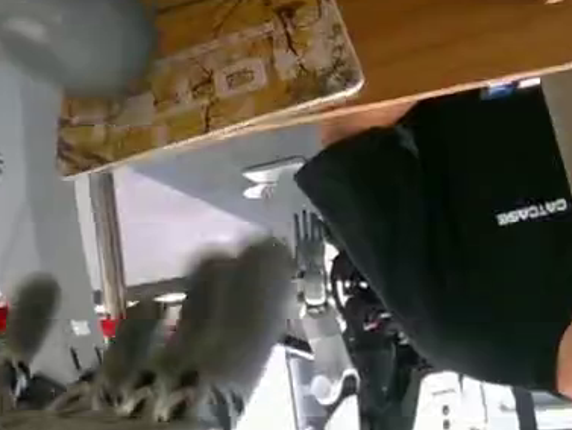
Point (436, 28) sits 16.8 cm from the camera.
Of point (81, 328) and point (396, 12), the camera is farther from point (81, 328).
The estimated depth of point (310, 231) from the camera is 197.2 cm.
A string stretched from point (310, 231) to point (559, 8) would measure 181.1 cm.
In camera coordinates, point (88, 351) has a depth of 129.9 cm.
The distance separating point (396, 12) and point (81, 328) is roughly 123.6 cm.
Judging by eye, point (559, 8) is 16.3 cm from the camera.
